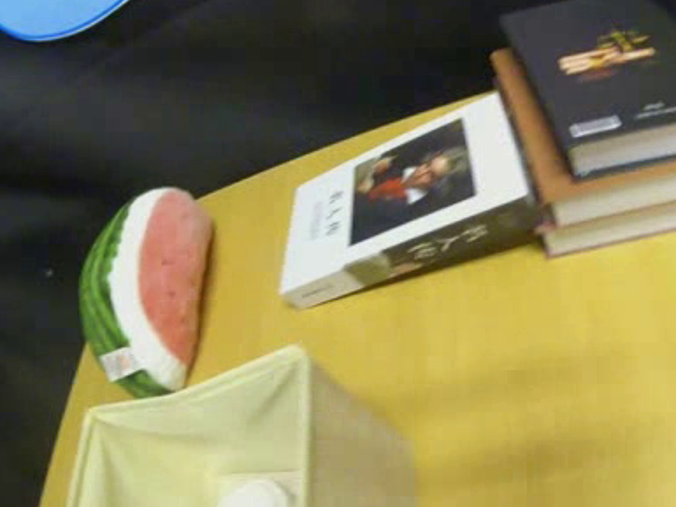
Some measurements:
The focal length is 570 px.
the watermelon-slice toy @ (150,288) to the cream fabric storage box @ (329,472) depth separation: 11.6 in.
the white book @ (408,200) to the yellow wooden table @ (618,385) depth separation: 6.1 in.
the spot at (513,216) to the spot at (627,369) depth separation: 3.1 in.
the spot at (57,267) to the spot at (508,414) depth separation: 22.0 in.
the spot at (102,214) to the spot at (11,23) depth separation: 10.5 in.
